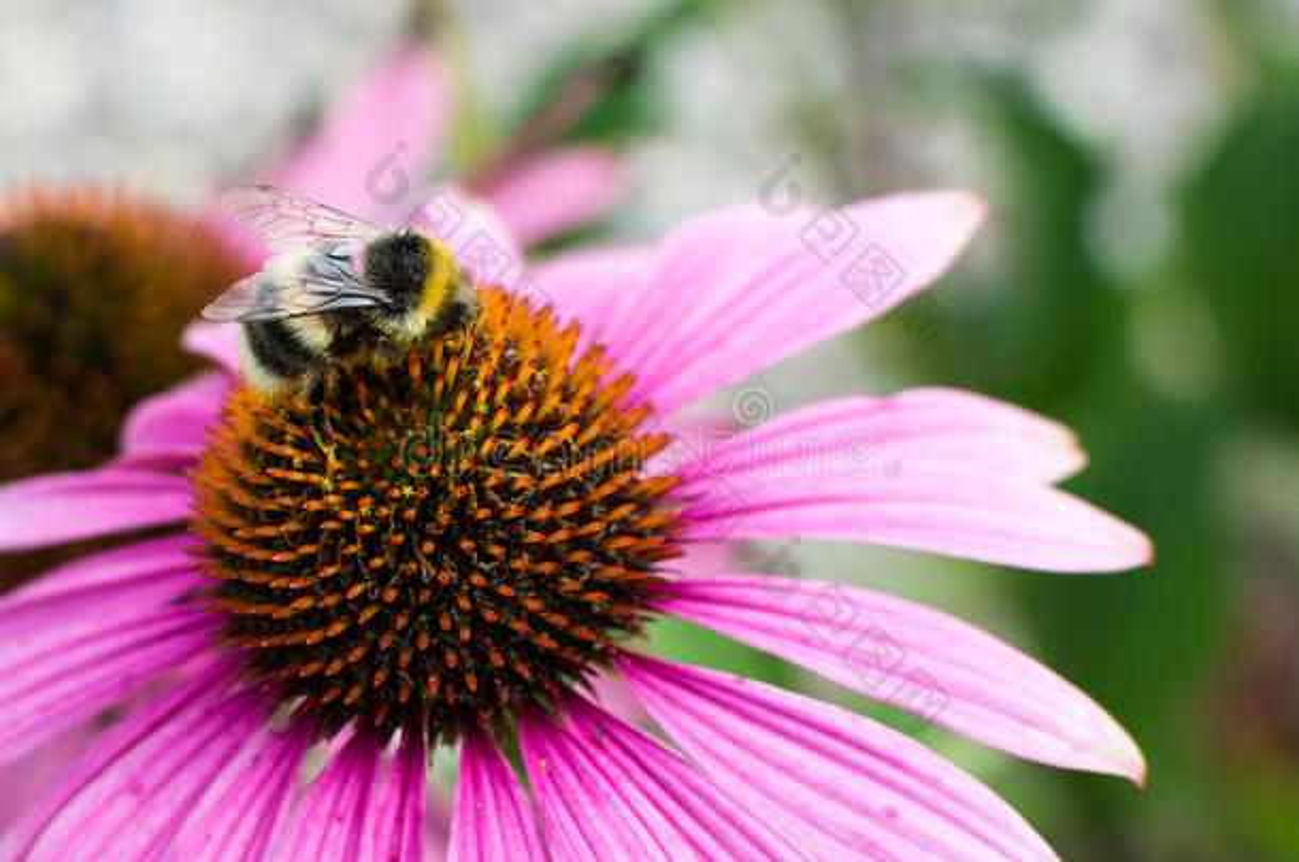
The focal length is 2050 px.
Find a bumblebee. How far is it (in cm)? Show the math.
Location: (335, 294)
Edges: (203, 311), (475, 292)
Size in pixels = sqrt((475 - 203)**2 + (311 - 292)**2) = 273 px
Real size ~ 1.8 cm
Depth = focal length * real size / size in pixels = 2050 * 1.8 / 273 = 13.5 cm
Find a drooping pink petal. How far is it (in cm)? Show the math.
Location: (914, 665)
Edges: (671, 584), (1140, 754)
Size in pixels = sqrt((1140 - 671)**2 + (754 - 584)**2) = 499 px
Real size ~ 3.3 cm
Depth = focal length * real size / size in pixels = 2050 * 3.3 / 499 = 13.6 cm
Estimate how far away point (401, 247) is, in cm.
13.9
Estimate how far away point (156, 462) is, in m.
0.158
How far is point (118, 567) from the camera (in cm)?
15.2
